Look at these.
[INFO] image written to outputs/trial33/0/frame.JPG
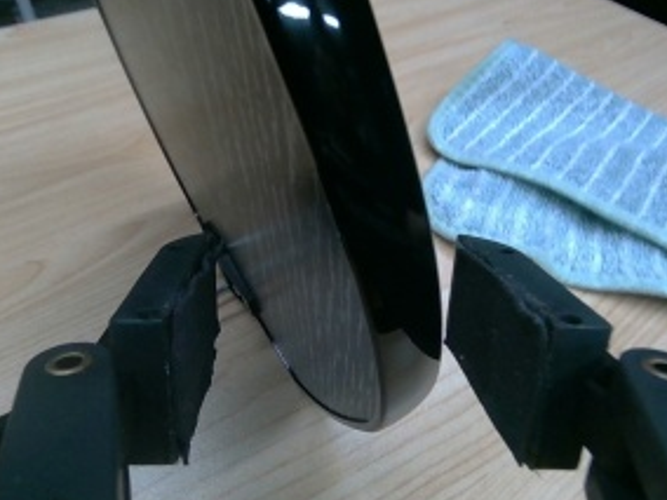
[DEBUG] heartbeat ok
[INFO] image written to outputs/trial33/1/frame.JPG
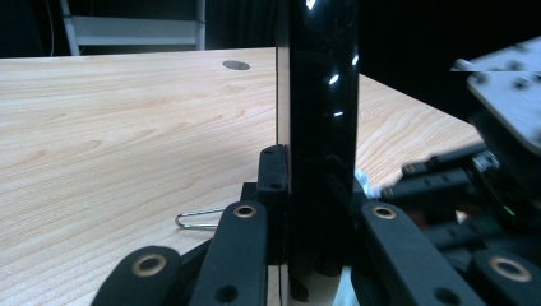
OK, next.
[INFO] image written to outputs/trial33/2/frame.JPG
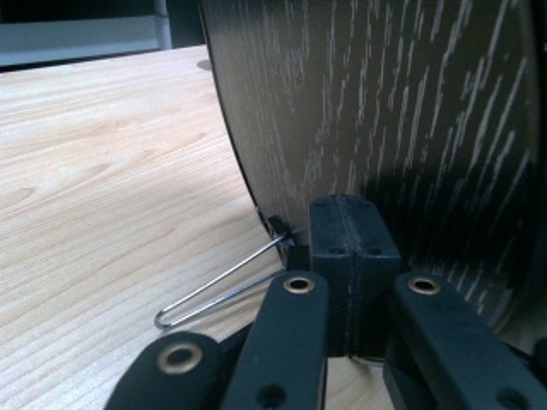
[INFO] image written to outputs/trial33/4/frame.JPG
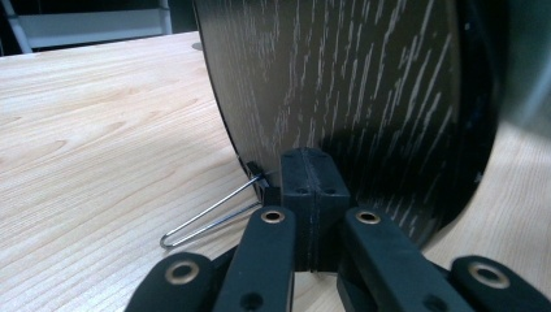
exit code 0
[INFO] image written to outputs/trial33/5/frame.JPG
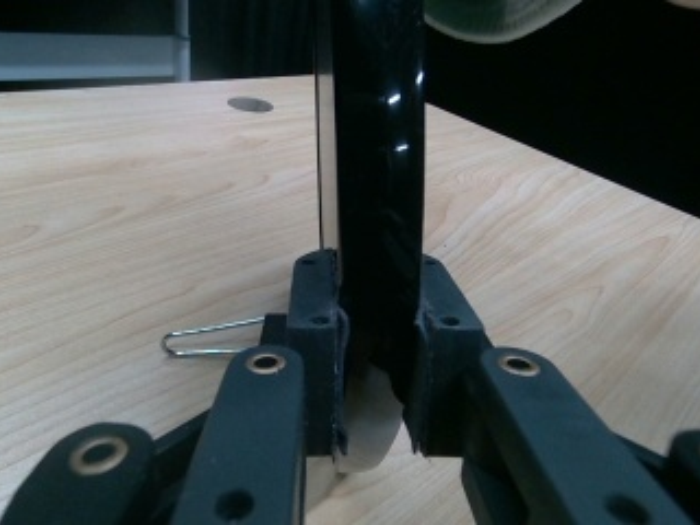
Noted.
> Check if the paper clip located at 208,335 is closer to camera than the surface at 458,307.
no
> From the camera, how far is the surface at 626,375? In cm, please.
It's 26.3 centimeters away.
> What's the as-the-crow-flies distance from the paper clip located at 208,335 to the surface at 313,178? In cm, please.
Approximately 19.9 centimeters.
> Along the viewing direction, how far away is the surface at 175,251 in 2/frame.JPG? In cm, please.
It's about 21.8 centimeters away.
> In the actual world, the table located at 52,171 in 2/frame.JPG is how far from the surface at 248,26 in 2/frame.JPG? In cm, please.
Around 19.8 centimeters, point to point.
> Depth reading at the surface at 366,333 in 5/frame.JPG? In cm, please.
Estimated at 8.5 centimeters.
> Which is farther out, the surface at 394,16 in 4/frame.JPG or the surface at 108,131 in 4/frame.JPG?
The surface at 108,131 in 4/frame.JPG.
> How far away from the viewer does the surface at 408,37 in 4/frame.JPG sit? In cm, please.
I'd estimate 6.1 centimeters.
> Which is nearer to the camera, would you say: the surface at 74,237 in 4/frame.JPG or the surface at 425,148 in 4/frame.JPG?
The surface at 425,148 in 4/frame.JPG is closer.
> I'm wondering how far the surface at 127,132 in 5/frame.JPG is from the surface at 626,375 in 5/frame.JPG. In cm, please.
It comes to 40.0 centimeters.
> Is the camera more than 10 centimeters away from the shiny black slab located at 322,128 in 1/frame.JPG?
no
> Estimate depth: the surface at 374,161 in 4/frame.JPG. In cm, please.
Its depth is about 8.3 centimeters.
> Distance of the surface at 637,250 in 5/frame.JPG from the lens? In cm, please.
About 39.4 centimeters from the camera.
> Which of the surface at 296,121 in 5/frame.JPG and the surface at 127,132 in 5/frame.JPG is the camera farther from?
The surface at 296,121 in 5/frame.JPG is more distant.
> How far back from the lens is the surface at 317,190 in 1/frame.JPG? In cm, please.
Looks like 6.5 centimeters.
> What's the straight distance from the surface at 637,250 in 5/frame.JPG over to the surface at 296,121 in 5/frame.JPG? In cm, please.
Estimated: 33.2 centimeters.
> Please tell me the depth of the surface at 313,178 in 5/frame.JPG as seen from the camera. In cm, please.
Depth: 38.8 centimeters.
